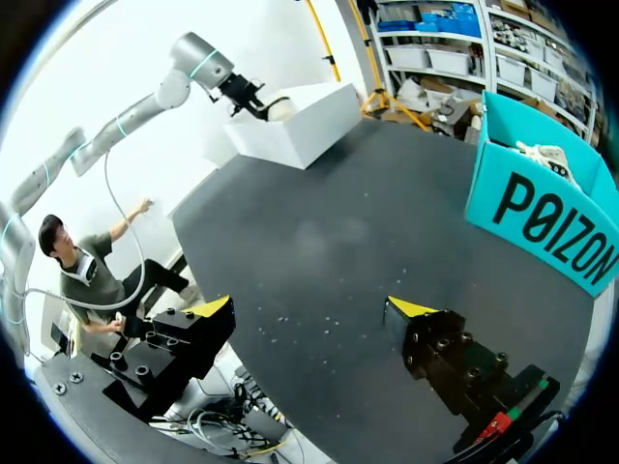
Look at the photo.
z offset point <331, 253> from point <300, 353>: 8.4 centimetres
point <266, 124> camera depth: 44.6 centimetres
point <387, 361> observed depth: 20.6 centimetres
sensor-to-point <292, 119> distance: 41.7 centimetres
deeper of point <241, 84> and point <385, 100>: point <385, 100>
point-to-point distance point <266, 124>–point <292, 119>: 7.4 centimetres
